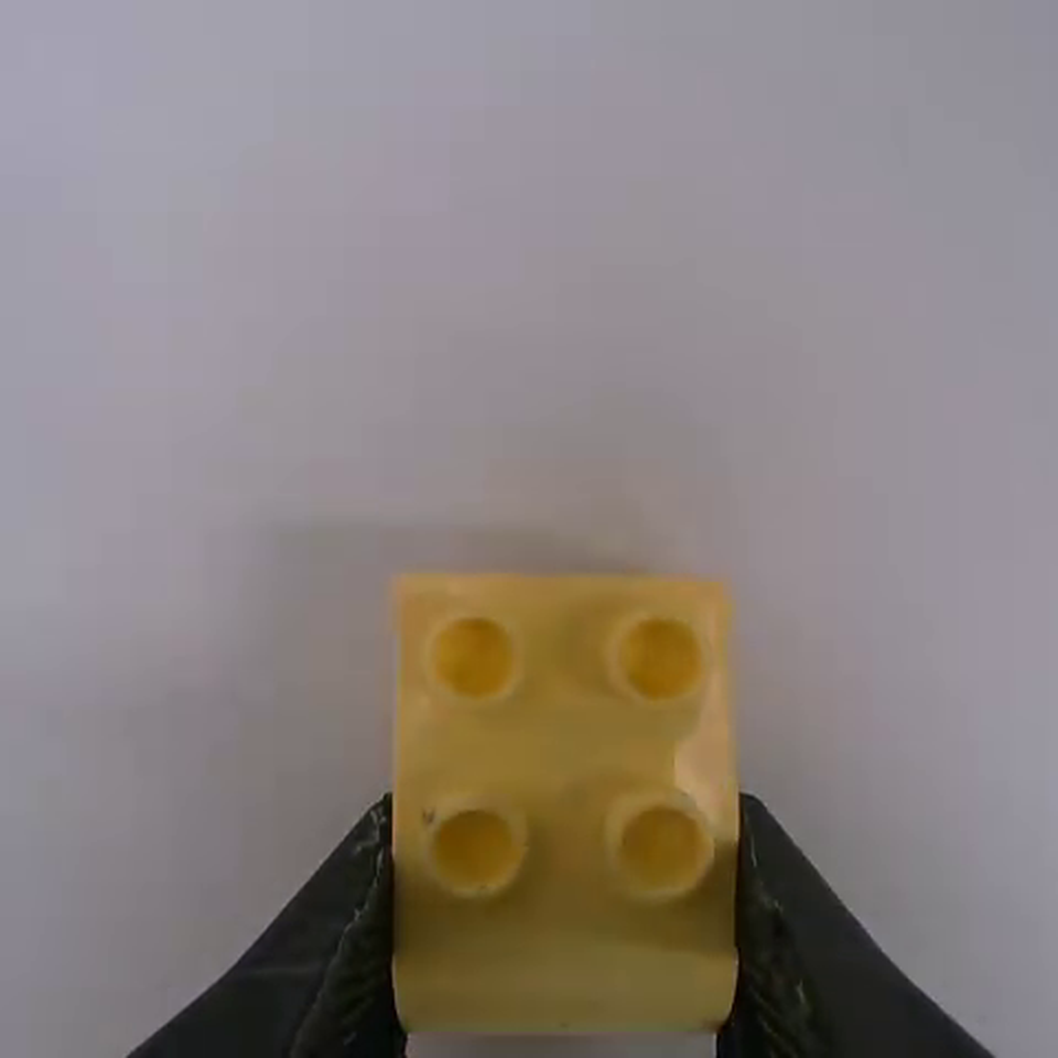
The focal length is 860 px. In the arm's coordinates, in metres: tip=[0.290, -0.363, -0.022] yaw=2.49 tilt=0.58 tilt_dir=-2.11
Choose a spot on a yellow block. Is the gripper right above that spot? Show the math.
Yellow block: at (567, 748)
Where the gripper would land: (543, 849)
Offset right in the picture ≈ 0.004 m
Offset up in the picture ≈ 0.013 m
Picture right, in the arm's axes = (cos(yaw), sin(yaw)) = (cos(2.49), sin(2.49)) = (-0.795, 0.606)
Picture up, in the arm's axes = (-sin(yaw), cos(yaw)) = (-0.606, -0.795)
Move = offset right * picture right + offset up * picture up = 0.004 * (-0.795, 0.606) + 0.013 * (-0.606, -0.795) = (-0.011, -0.008) m
New position = tip + move = (0.290, -0.363) + (-0.011, -0.008) = (0.279, -0.371) m
Distance to move = sqrt((-0.011)^2 + (-0.008)^2) = 0.014 m
Lined up (within 0.02 m)? 0.014 < 0.02, so yes
